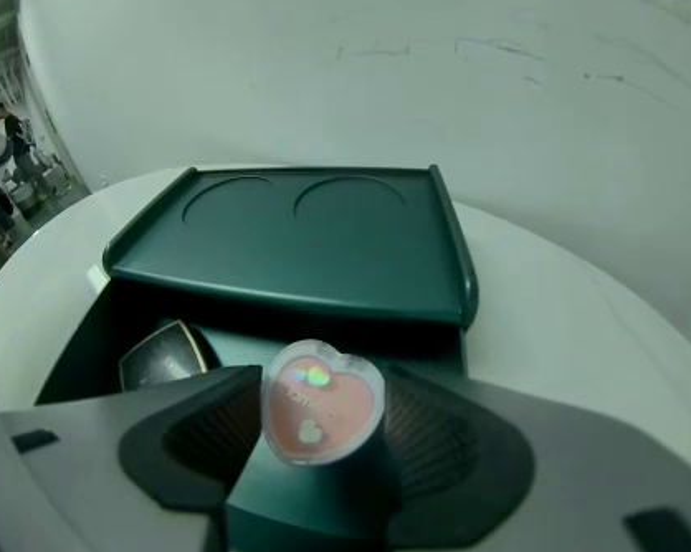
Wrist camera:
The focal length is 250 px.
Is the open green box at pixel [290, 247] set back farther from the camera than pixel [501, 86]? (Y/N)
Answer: N
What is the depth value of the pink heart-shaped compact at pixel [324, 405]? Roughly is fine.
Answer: Its depth is about 0.10 m.
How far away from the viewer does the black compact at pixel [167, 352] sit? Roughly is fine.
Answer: Close to 0.15 m.
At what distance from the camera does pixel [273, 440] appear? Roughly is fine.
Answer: Around 0.09 m.
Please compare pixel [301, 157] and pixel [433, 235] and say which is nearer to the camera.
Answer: Pixel [433, 235], it seems.
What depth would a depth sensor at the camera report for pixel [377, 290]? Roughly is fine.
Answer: Its depth is about 0.13 m.
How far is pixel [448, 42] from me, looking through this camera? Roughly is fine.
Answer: I'd say 0.17 m.
